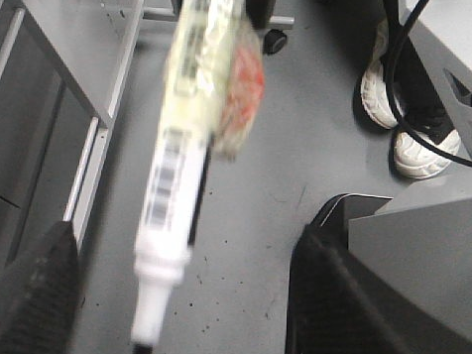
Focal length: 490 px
How far ahead along the tool axis is the marker seen at 187,120 from the TCP?
1.0 cm
Compute the up-down displacement of the marker seen at 187,120 from the gripper's pointing axis in the tool frame.
(A) 3.1 cm down (B) 3.1 cm up
B
